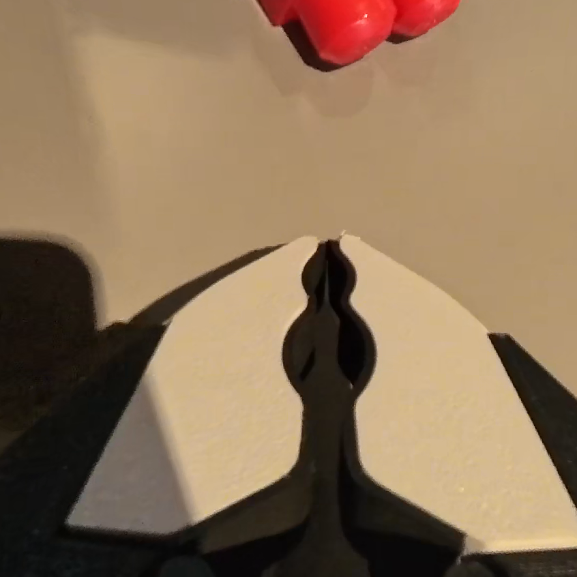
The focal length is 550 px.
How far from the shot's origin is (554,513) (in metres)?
0.06

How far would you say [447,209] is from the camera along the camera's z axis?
178 millimetres

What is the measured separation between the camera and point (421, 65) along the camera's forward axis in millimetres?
189

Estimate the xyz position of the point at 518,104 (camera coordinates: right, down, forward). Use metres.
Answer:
(0.088, -0.070, 0.200)

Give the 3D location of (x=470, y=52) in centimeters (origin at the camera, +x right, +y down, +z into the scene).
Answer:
(6.9, -8.8, 19.8)

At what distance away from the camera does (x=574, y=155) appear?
203mm

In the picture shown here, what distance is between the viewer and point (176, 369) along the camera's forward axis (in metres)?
0.09

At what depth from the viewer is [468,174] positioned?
0.605 ft

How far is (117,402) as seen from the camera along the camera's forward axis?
81 millimetres

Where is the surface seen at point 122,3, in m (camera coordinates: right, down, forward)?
(-0.047, -0.082, 0.159)

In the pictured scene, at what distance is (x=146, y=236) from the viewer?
0.478 feet

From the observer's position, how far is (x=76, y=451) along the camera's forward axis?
7.4cm
